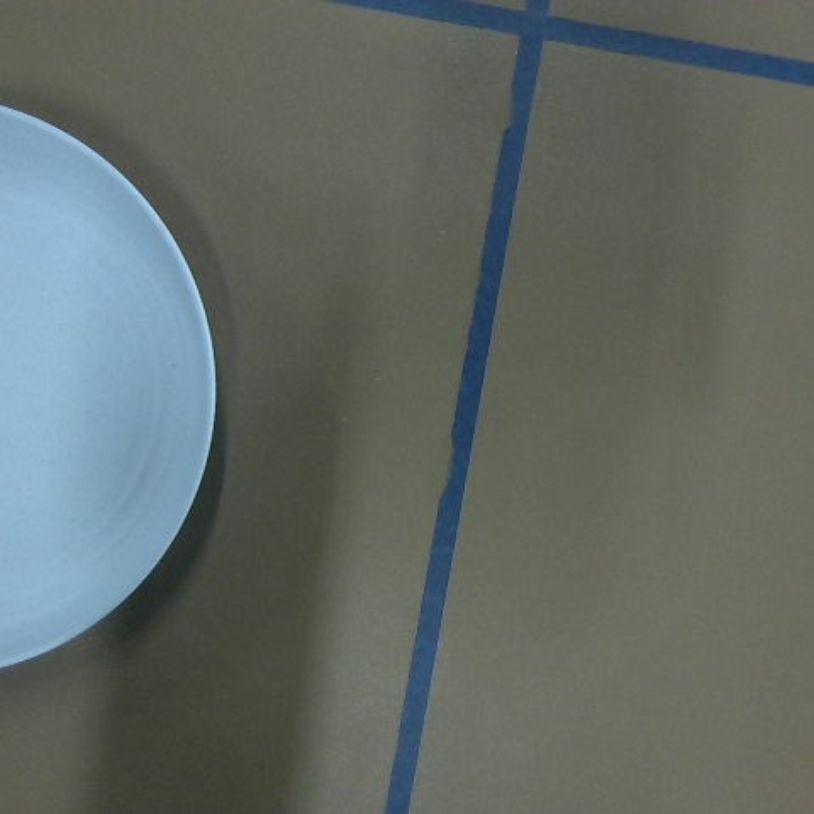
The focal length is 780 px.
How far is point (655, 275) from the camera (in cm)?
33.7
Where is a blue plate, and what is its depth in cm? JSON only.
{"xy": [26, 380], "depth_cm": 33.1}
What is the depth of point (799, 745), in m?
0.34
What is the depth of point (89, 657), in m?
0.34
